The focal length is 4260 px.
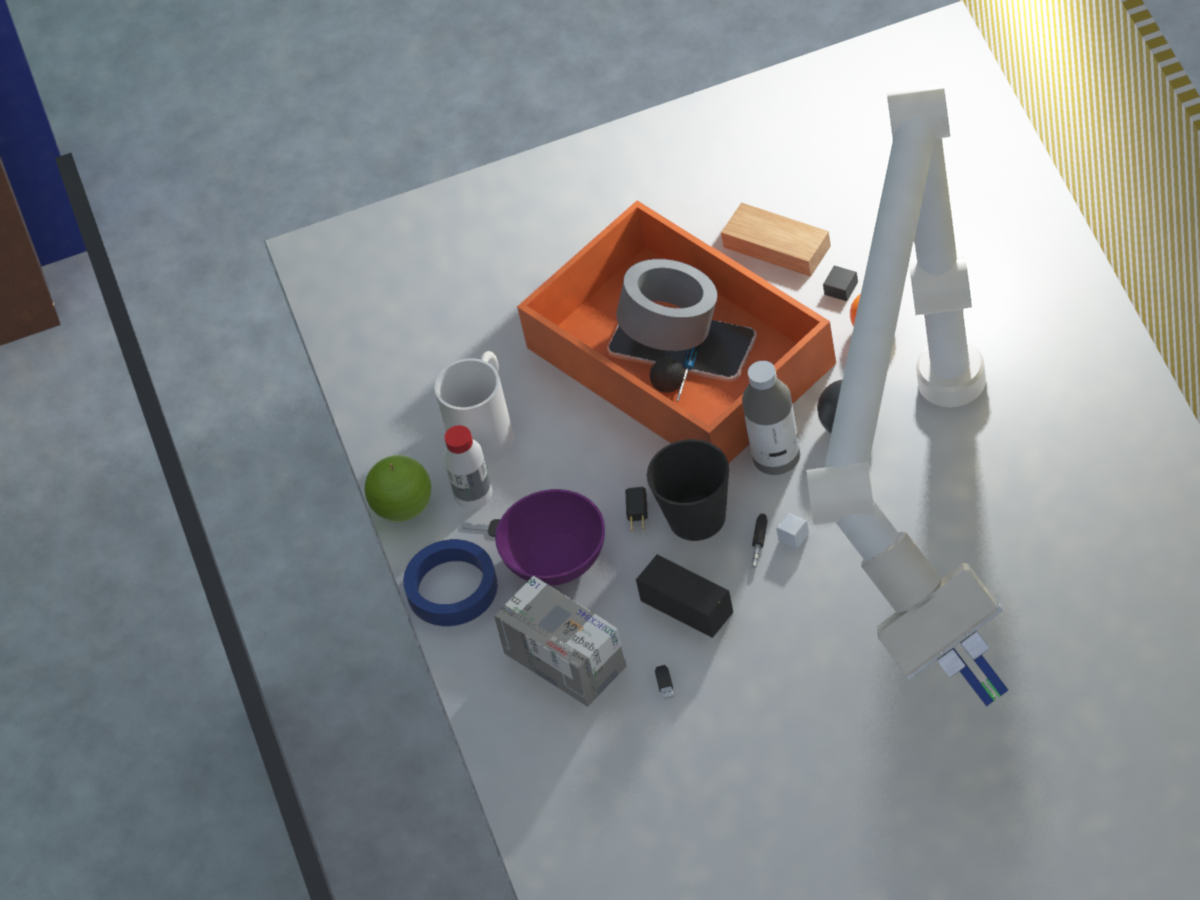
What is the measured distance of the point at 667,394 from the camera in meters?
4.82

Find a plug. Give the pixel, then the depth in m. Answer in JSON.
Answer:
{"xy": [759, 537], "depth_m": 4.669}

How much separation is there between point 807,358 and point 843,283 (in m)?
0.14

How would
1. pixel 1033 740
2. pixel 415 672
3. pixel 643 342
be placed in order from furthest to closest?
pixel 415 672
pixel 643 342
pixel 1033 740

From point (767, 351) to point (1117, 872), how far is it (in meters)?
0.80

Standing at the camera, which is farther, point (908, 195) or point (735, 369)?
point (735, 369)

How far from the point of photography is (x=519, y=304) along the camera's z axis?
4.84 meters

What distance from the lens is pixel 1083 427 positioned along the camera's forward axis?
4.72m

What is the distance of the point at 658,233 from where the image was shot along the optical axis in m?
4.92

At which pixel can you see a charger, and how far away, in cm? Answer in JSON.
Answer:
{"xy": [636, 505], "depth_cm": 471.5}

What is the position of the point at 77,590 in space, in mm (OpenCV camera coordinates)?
(-718, 193, 5861)

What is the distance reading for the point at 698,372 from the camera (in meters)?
4.83

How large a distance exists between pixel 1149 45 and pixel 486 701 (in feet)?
3.28

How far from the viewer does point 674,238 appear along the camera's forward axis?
4.89 meters

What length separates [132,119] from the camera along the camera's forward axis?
640.1cm

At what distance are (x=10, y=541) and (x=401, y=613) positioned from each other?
0.59m

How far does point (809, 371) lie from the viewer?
4786mm

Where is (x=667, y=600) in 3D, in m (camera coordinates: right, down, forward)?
(0.073, 0.163, 4.611)

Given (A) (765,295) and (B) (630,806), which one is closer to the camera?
(B) (630,806)
